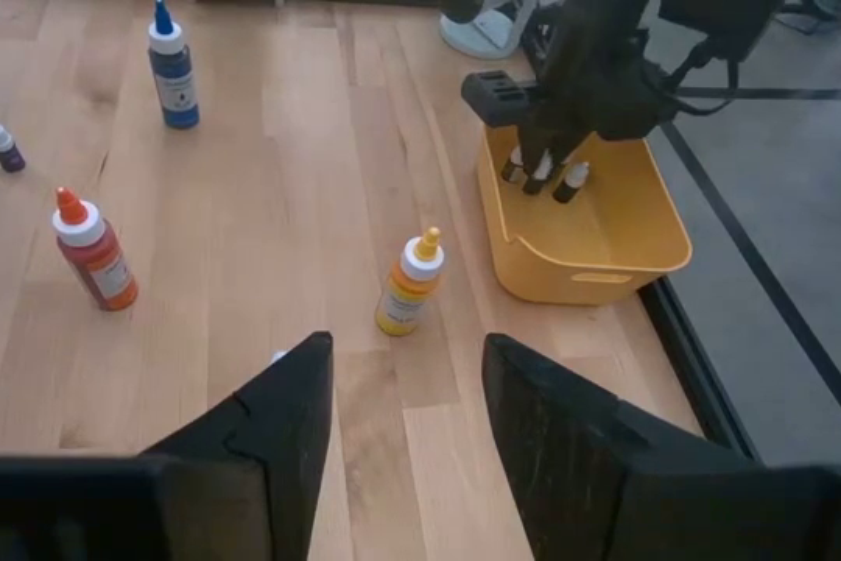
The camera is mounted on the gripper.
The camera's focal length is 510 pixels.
Input: How far sideways must you move the gripper to be aligned with the yellow bin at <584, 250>? (in centimeters) Roughly is fine. Don't use digits.
Output: twenty centimetres to the right
Input: Along the gripper's pointing direction, would the orange-capped bottle at <86, 236> lie beyond a 10 centimetres advance? Answer yes or no.
Output: yes
Input: Given the gripper's current pointing direction, how far ahead of the fingertips is the yellow bottle at <411, 282>? (in centimeters) Roughly is fine. Don't use digits.
Output: twenty-two centimetres
Input: fingertips to the yellow bin, forward component along the approach axis only? (in centimeters) Roughly is fine. Don't use digits.
Output: thirty-six centimetres
Input: Is the robot's tool lined up with the yellow bottle at <411, 282>, allowing 4 centimetres of error? Answer yes or no.
Output: no
Input: How far to the side of the end effector does the orange-capped bottle at <86, 236> lie? (in centimeters) Roughly is fine. Don't use digits.
Output: eighteen centimetres to the left
